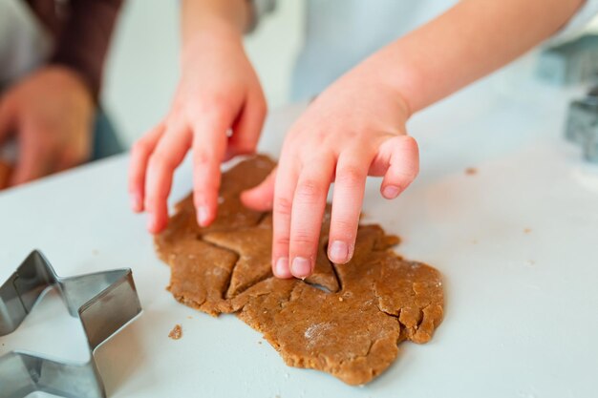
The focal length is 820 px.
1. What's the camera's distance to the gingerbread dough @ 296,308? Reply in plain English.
Estimated at 40.1 centimeters.
